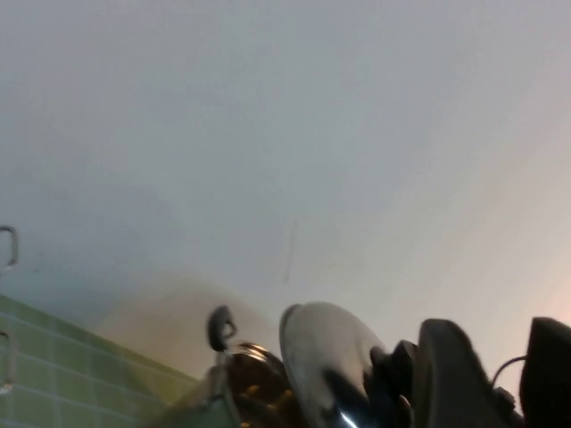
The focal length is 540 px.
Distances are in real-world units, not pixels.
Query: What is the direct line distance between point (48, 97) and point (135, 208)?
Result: 12.3 centimetres
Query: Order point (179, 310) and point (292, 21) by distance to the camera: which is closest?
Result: Point (292, 21)
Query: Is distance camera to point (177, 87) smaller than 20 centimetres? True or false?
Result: False
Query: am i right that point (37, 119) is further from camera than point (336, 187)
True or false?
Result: False
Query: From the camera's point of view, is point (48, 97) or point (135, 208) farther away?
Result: Point (135, 208)
